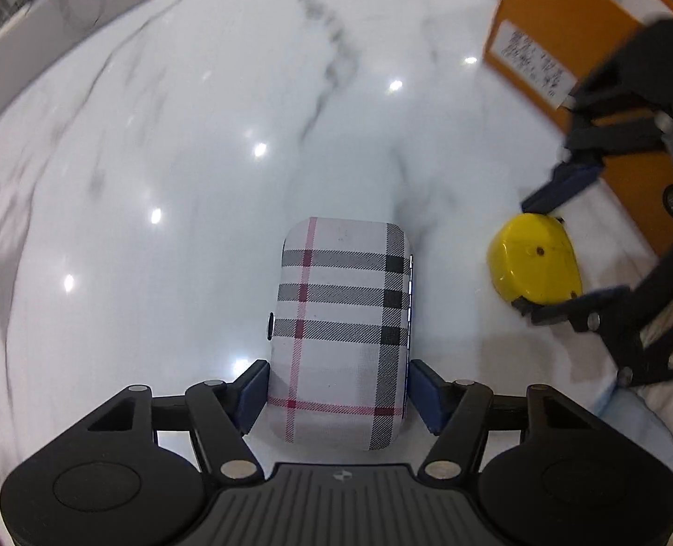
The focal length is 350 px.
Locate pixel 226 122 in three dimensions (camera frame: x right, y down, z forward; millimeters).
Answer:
(-73, -100, 207)

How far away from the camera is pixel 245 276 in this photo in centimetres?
17.7

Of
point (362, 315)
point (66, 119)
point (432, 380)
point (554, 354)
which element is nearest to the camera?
point (432, 380)

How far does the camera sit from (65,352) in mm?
167

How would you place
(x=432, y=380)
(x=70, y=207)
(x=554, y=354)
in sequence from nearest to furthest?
(x=432, y=380) < (x=554, y=354) < (x=70, y=207)

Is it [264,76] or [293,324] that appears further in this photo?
[264,76]

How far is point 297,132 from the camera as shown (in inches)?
7.97

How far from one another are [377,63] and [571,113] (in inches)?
5.54

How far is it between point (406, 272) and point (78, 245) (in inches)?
8.20

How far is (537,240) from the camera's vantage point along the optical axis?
15.8 centimetres

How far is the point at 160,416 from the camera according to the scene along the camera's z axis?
8.1 centimetres

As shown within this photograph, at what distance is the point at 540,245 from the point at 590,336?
2.70 inches

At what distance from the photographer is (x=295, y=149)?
0.199 meters

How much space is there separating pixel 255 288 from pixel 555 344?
0.167 m

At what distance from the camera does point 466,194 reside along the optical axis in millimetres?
188

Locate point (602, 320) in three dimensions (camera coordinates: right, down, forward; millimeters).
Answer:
(110, 19, 112)

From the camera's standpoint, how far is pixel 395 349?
0.131 m

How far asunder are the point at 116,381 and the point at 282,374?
0.112 meters

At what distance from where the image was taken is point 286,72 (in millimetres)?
219

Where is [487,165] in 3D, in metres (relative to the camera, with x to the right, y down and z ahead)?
(0.093, -0.067, 0.194)

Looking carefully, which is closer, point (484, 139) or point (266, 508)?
point (266, 508)

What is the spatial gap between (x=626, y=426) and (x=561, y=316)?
108mm

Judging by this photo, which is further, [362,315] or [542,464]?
[362,315]
